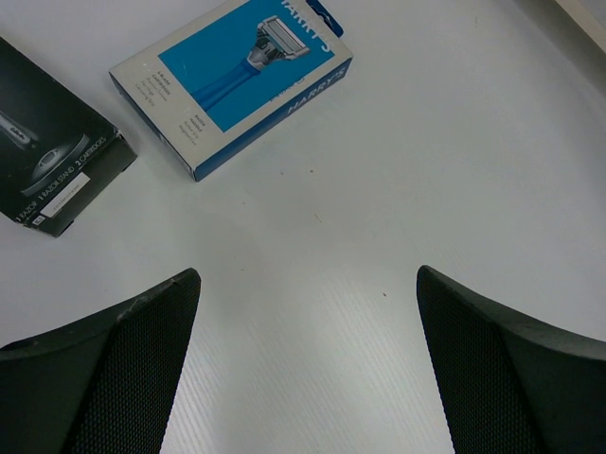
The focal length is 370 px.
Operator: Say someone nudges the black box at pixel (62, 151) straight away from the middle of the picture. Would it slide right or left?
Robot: Left.
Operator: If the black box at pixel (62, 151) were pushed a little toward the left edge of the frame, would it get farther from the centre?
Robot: Yes.
